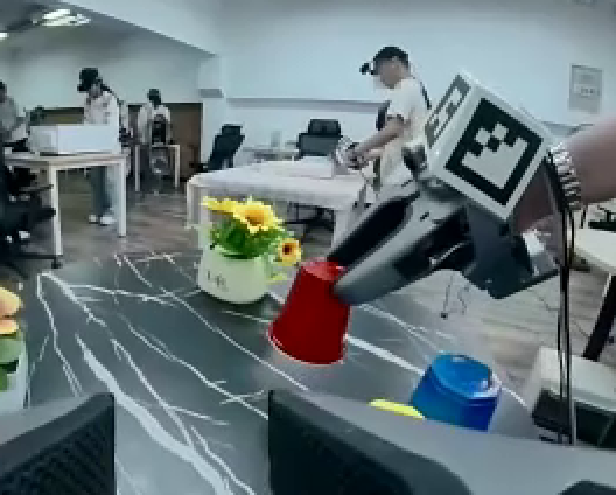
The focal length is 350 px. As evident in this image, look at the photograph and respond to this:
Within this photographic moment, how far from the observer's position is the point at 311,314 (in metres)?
0.315

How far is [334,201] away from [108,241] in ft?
7.106

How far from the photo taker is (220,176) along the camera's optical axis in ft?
6.208

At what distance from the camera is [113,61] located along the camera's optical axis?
5016mm

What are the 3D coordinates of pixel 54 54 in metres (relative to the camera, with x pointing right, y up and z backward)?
(-4.208, 3.448, -4.546)

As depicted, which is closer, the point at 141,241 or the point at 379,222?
the point at 379,222

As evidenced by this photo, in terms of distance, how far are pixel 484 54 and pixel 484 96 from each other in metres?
5.292

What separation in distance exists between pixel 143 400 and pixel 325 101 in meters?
5.193

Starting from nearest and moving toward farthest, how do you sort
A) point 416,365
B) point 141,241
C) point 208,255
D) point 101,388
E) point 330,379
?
1. point 101,388
2. point 330,379
3. point 416,365
4. point 208,255
5. point 141,241

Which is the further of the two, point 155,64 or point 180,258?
point 155,64

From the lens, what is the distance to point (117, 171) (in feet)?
9.199

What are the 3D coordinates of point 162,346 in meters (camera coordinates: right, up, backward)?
(-0.190, -0.139, -0.443)

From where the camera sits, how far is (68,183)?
13.995 feet

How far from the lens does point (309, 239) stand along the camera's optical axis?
367.0 cm

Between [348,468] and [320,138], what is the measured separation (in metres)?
3.919

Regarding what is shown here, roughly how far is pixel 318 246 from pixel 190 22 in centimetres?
355.6

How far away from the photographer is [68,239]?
2.672 metres

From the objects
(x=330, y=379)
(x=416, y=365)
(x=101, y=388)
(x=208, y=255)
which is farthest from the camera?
(x=208, y=255)

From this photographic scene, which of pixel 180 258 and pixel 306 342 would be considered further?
pixel 180 258

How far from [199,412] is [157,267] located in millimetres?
403

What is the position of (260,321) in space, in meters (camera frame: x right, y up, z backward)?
(-0.072, -0.117, -0.556)

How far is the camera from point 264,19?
4.748 m

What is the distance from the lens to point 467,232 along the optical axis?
0.897 feet
